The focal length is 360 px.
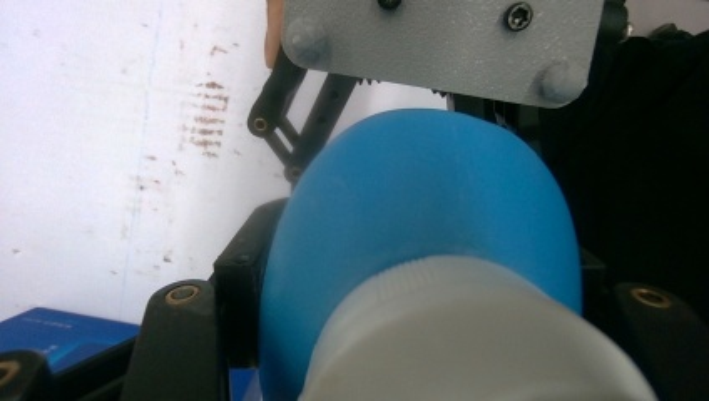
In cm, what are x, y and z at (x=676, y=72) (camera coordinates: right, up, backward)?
(31.6, 12.6, -35.4)

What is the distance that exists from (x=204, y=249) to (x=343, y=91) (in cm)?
29.7

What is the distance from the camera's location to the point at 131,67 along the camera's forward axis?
349 mm

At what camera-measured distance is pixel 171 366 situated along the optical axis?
0.202 ft

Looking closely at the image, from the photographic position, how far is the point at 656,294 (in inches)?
3.12

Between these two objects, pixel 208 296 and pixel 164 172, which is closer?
pixel 208 296

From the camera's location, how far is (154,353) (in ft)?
0.212

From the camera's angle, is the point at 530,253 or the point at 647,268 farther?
the point at 647,268

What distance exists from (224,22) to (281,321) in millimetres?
345

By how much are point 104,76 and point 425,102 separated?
313mm

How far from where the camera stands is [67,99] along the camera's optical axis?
0.352m

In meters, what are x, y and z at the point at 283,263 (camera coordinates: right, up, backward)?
(-0.017, -0.015, -0.085)

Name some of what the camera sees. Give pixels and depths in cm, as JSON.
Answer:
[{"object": "white cap", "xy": [477, 333], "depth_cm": 5.2}]

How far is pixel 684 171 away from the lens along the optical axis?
1.045 ft

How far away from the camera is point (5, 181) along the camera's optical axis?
362 millimetres

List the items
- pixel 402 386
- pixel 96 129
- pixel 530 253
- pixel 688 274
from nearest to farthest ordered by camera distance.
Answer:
pixel 402 386 → pixel 530 253 → pixel 688 274 → pixel 96 129

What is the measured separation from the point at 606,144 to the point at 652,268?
0.132m

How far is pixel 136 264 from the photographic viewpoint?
14.62 inches
